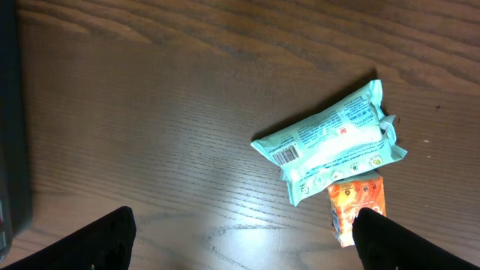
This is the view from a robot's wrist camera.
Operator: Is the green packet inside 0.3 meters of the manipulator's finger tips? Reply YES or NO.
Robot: YES.
